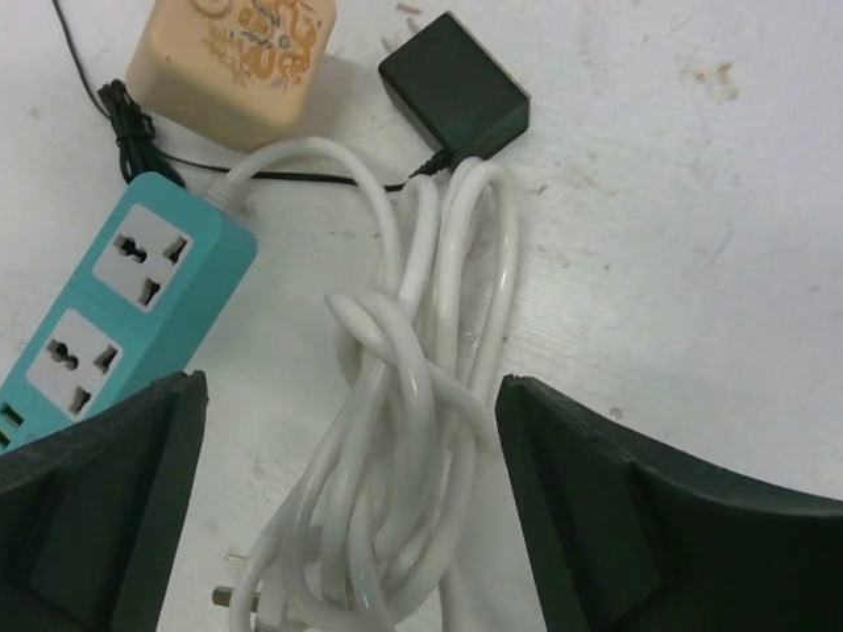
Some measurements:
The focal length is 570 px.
- Should someone push the tan adapter at [228, 55] leftward, as the camera sees it, to bring it within the gripper's reach?
- no
- If the gripper moved sideways into the teal power strip at [166, 262], which side of the gripper, left or right, would lead into the contact, as the camera sees it?
- left
